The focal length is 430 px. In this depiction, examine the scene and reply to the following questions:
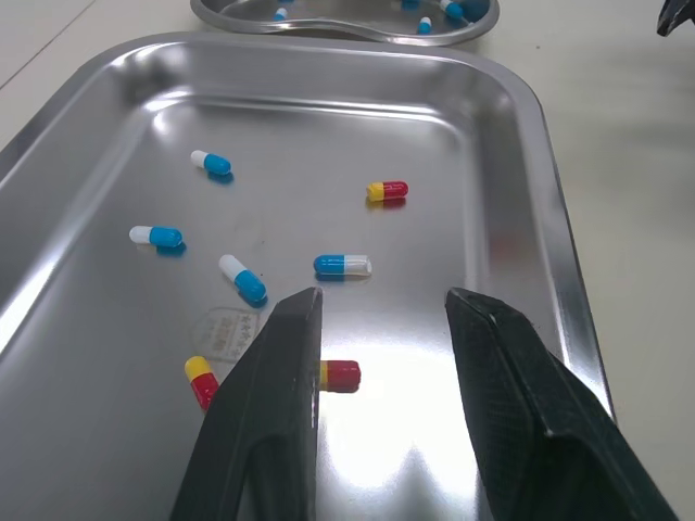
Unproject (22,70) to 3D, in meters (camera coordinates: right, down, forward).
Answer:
(-0.186, -0.107, 0.239)

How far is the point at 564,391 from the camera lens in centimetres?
6.3

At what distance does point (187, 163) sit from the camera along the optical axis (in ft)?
0.638

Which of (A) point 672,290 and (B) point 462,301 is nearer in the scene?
(B) point 462,301

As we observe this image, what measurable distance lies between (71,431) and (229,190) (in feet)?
0.344

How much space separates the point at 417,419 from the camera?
128mm

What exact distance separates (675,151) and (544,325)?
140mm

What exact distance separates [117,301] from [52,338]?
23 millimetres

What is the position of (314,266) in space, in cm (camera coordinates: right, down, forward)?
(-1.3, 0.2, 15.6)

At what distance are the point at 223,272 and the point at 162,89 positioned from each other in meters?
0.118

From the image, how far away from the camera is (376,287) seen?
0.156 m

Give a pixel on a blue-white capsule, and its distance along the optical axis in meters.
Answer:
(341, 264), 0.155 meters

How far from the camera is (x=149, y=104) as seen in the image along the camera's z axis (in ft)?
0.698

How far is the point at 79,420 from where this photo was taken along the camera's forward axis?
12.7 cm

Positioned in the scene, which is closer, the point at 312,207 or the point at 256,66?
the point at 312,207

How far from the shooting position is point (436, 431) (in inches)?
4.95

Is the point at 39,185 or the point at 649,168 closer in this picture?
the point at 39,185

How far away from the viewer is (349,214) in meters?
0.176
